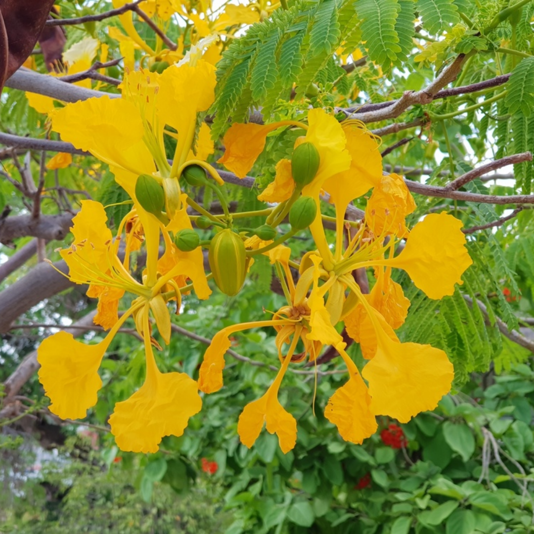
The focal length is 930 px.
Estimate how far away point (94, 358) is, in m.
0.393
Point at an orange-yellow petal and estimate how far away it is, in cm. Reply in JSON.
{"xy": [155, 412], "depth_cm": 37.4}
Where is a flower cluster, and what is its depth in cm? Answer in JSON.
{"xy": [234, 254], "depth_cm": 35.3}
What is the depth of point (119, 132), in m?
0.357
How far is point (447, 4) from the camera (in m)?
0.365
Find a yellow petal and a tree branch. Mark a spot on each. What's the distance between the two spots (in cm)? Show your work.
Yellow petal: at (109, 130), depth ≈ 35.6 cm
Tree branch: at (488, 169), depth ≈ 43.2 cm
Offset in the image plane ≈ 16.3 cm
Depth offset = 43.2 - 35.6 = 7.6 cm
Straight-line distance = √(offset in the image plane² + depth offset²) = √(16.3² + 7.6²) = 18.0 cm
